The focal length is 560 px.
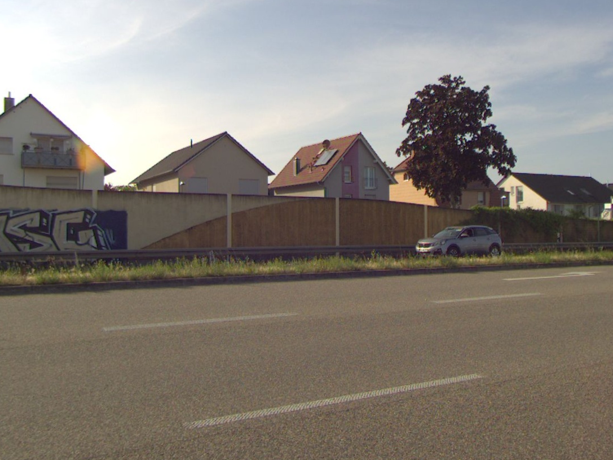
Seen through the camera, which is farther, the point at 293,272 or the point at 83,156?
the point at 83,156

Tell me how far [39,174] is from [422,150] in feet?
92.8

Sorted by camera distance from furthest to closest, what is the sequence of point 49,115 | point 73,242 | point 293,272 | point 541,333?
1. point 49,115
2. point 73,242
3. point 293,272
4. point 541,333

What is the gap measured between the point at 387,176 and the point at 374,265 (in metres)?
44.3

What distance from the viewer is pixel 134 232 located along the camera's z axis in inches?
905

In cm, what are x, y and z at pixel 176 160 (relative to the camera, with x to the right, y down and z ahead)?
(-1106, -563, 4622)

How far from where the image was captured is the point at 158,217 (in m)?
23.5

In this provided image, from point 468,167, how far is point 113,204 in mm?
24478

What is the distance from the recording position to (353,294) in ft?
34.6

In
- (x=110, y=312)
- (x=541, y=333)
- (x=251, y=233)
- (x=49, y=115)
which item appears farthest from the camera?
(x=49, y=115)

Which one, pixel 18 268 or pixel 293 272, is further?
pixel 293 272

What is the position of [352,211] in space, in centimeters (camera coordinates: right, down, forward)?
(233, -93, 2907)

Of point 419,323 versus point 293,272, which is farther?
point 293,272

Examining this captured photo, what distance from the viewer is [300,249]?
27.5m

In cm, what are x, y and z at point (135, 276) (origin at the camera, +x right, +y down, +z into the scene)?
(-361, 94, 1155)

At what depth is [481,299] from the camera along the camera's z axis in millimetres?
10175

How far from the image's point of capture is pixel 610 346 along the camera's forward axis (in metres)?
6.82

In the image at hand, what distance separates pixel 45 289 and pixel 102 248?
10.6 m

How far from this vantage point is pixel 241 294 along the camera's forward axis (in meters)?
10.2

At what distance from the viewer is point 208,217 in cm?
2483

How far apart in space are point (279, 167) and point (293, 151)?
8.18 ft

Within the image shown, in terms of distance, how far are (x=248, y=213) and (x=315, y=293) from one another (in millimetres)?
15810

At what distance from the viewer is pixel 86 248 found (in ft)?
66.7
